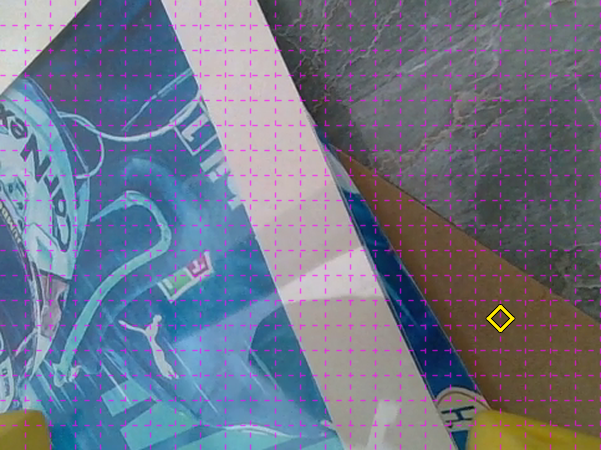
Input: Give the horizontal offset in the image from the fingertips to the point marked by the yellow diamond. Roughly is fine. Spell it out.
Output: Six centimetres to the right.
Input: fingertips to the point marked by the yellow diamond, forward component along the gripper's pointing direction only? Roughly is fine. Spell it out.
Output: Three centimetres.
